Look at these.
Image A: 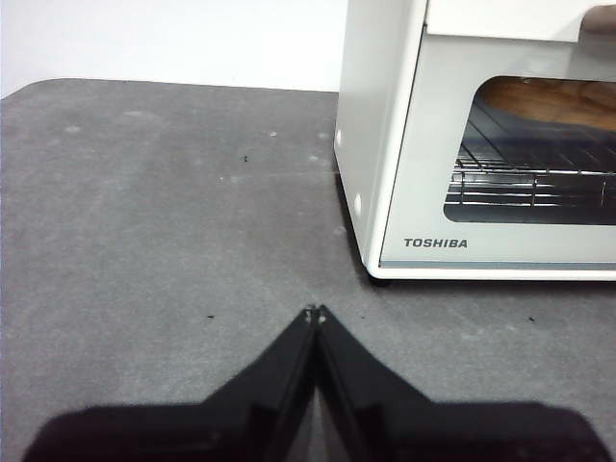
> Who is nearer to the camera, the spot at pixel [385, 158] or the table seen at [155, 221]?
the spot at pixel [385, 158]
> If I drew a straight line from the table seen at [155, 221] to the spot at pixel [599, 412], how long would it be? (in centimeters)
around 33.6 centimeters
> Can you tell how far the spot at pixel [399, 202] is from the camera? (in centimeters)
around 25.9 centimeters
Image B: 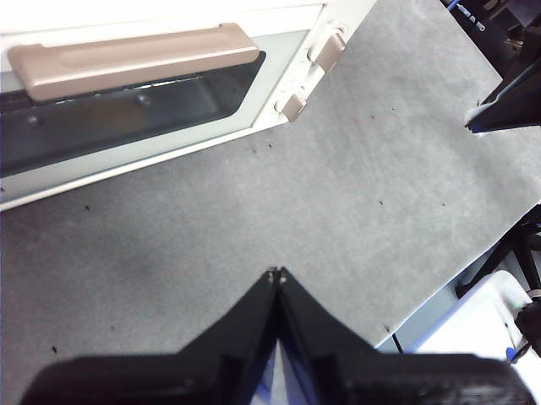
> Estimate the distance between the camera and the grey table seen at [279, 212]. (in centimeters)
around 43.7 centimeters
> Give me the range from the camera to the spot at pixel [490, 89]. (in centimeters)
around 78.1 centimeters
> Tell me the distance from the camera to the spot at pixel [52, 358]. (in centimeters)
around 29.4 centimeters
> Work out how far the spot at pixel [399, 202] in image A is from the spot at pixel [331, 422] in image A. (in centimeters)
around 17.8 centimeters
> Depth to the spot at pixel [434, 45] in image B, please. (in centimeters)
around 77.0 centimeters
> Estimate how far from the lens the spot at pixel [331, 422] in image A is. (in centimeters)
around 9.8 centimeters
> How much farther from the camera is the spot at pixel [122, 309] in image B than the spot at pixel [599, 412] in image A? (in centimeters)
8.7 centimeters
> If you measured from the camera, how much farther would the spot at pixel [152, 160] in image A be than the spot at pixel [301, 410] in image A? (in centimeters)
around 37.1 centimeters
